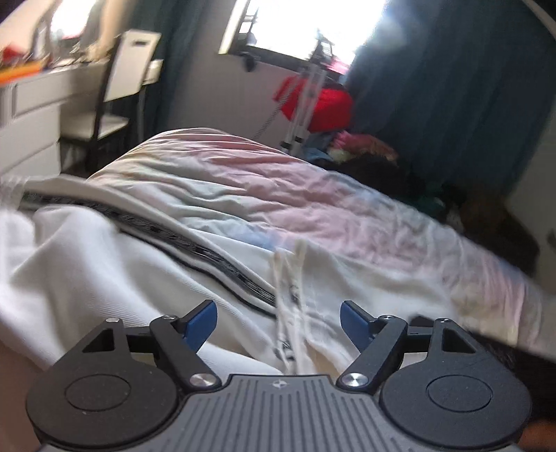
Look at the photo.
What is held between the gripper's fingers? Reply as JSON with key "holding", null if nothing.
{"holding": null}

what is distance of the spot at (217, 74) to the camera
1.486 meters.

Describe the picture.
A black two-fingered gripper is over a bed with rumpled pale bedding, with a window and a red object in the background.

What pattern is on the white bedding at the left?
Dark stripes

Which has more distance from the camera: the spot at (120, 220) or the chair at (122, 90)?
The chair at (122, 90).

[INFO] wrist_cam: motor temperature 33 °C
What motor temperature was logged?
33 °C

